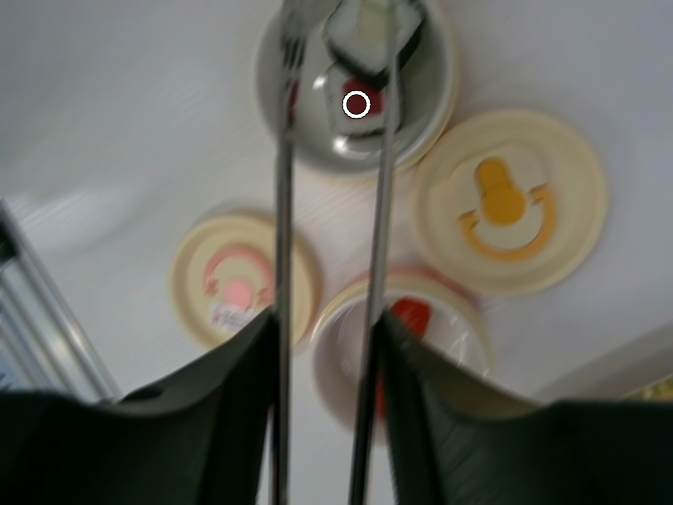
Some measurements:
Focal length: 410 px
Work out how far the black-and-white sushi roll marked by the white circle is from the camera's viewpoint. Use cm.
23.5
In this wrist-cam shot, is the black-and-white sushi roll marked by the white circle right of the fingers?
yes
